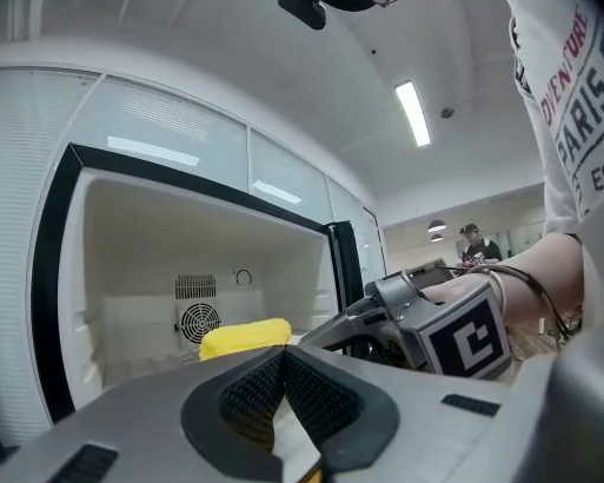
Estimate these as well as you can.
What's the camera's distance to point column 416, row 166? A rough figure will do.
around 126in

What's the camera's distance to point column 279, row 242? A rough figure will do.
around 13in

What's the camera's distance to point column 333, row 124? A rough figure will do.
around 94in

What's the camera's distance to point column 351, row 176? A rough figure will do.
around 120in

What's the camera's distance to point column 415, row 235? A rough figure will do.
around 148in

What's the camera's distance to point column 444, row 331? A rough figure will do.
around 3in

